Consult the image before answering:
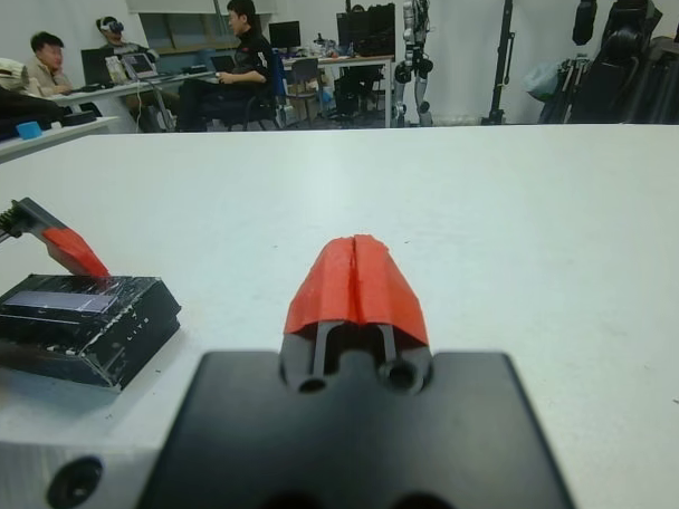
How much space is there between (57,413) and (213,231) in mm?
182

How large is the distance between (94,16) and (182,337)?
3.497m

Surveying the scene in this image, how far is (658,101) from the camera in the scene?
1.672 meters

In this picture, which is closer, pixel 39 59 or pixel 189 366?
pixel 189 366

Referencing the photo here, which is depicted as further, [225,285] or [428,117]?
[428,117]

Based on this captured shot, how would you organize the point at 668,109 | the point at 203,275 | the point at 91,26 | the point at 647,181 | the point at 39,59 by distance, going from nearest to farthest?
the point at 203,275, the point at 647,181, the point at 668,109, the point at 39,59, the point at 91,26

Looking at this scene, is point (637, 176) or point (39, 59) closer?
point (637, 176)

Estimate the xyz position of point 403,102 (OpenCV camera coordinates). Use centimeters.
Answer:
(47.9, -113.0, 253.2)

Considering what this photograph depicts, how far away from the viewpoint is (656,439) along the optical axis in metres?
0.114

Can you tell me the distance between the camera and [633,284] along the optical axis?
0.618 ft

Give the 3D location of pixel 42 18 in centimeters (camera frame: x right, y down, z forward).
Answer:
(-200.8, -160.0, 231.3)

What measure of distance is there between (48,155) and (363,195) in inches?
27.51

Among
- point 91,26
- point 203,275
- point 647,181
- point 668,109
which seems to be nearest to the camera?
point 203,275

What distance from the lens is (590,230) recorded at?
24.3cm

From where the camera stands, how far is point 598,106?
138.0 cm

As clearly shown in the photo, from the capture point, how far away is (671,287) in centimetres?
18.3

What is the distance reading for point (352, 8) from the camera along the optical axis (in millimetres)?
2791

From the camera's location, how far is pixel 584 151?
1.296 feet

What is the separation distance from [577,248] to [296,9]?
3537 millimetres

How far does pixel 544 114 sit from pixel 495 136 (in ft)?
6.510

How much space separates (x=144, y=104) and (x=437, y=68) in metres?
2.096

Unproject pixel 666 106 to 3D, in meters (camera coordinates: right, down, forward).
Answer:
(1.676, -0.763, 1.650)

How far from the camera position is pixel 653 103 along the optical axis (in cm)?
169.2
